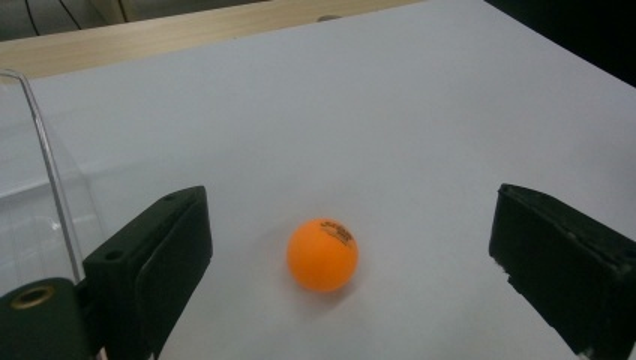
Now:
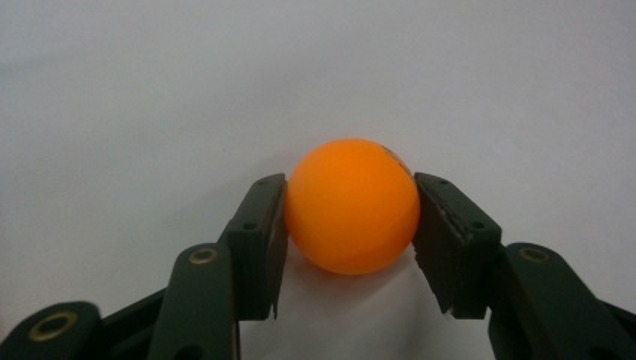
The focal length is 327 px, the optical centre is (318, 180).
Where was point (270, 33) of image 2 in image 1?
[274, 146]
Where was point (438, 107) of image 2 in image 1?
[378, 191]
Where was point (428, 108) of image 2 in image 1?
[372, 192]
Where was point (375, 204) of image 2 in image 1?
[345, 245]
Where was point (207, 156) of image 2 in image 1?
[243, 224]
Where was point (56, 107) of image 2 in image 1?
[146, 195]
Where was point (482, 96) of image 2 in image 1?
[403, 183]
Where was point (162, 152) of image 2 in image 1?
[216, 222]
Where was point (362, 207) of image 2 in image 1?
[339, 247]
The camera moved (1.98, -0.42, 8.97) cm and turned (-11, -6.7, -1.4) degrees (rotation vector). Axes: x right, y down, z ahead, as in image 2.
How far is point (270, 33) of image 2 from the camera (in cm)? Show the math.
Match in image 1: (274, 146)
Lens distortion: small
Without the rotation = (274, 146) rotated by (11, 6.7, 1.4) degrees = (313, 80)
Shift in y = 80 - 33 = 47 px
Pixels from centre = 80 - 180 = -100 px
Depth = (focal length * move down - pixels from centre * move ahead) / shift = (327 * (-0.42) - (-100) * 8.97) / 47 = (-137.34 - (-897)) / 47 = 759.66 / 47 = 16.2 cm
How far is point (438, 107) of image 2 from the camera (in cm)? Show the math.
Match in image 1: (378, 191)
Lens distortion: small
Without the rotation = (378, 191) rotated by (11, 6.7, 1.4) degrees = (420, 129)
Shift in y = 129 - 107 = 22 px
Pixels from centre = 129 - 180 = -51 px
Depth = (focal length * move down - pixels from centre * move ahead) / shift = (327 * (-0.42) - (-51) * 8.97) / 22 = (-137.34 - (-457.47)) / 22 = 320.13 / 22 = 14.6 cm
